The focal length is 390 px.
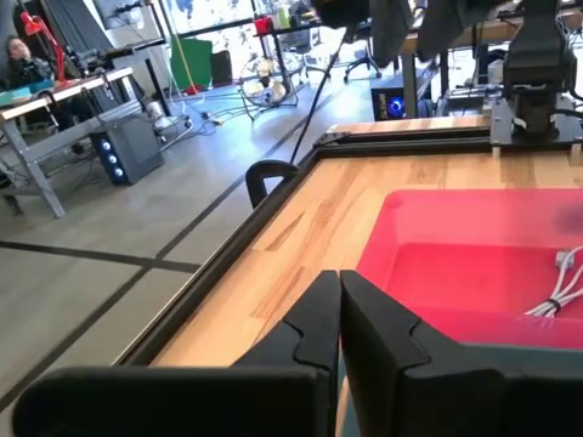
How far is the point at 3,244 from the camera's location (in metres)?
3.268

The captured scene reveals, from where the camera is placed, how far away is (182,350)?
41.7 centimetres

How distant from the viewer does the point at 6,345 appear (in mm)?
2080

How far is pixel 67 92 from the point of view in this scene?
3396mm

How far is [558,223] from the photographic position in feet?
1.340

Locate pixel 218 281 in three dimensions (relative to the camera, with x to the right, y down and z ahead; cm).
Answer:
(-9.4, 8.1, 50.9)

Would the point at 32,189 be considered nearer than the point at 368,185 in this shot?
No

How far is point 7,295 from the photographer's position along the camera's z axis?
2.516 meters

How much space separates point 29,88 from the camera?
11.147 feet

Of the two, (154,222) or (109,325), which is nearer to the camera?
(109,325)

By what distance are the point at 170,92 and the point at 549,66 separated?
18.388 ft

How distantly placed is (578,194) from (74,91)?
3.886 m

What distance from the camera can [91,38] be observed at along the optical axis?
3.873 meters

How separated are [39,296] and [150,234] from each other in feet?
2.468

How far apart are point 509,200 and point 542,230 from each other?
48 millimetres

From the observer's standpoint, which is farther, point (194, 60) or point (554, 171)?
point (194, 60)

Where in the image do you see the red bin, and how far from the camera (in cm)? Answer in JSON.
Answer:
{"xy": [496, 244], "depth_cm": 44.1}

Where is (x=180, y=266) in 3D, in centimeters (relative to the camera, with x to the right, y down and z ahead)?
(-65.5, 28.5, 234.5)
